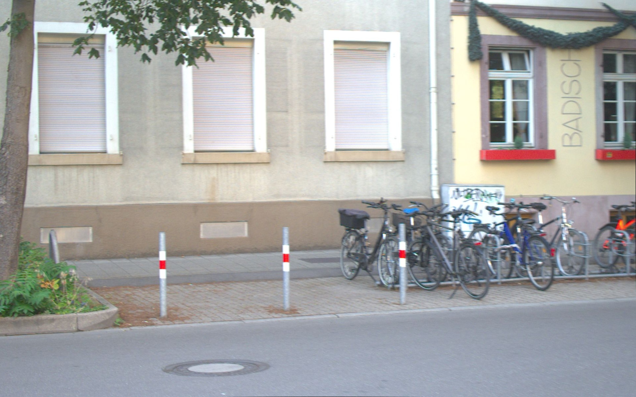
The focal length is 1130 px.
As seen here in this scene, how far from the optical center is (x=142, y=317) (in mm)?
12734

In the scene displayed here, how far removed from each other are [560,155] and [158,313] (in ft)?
34.3

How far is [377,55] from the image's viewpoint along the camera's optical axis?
20153mm

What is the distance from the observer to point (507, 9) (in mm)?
20622

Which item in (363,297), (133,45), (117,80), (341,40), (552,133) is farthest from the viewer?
(552,133)

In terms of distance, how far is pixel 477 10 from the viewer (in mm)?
20549

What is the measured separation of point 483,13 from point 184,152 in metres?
6.02

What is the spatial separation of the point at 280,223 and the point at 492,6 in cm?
558

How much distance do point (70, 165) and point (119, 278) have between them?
2.89 metres

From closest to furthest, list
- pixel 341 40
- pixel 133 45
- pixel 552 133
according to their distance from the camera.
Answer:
pixel 133 45, pixel 341 40, pixel 552 133

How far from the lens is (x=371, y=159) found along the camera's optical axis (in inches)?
784

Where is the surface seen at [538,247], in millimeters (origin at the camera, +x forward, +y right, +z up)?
(15015, 2944, -696)

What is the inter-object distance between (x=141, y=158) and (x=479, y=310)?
24.4 ft

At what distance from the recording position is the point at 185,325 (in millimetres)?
12235

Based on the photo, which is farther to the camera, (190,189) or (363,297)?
(190,189)

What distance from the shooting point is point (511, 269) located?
15.7 m

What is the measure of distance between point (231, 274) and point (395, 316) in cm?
442

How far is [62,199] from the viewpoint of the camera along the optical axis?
18239 mm

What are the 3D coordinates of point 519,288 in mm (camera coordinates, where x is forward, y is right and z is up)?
(15129, 2721, -1244)

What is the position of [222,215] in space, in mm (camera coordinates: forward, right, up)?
(19019, -1573, -354)

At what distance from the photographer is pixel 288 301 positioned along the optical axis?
1397 cm

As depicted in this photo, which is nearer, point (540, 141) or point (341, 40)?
point (341, 40)

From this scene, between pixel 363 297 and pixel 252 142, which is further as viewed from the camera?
pixel 252 142
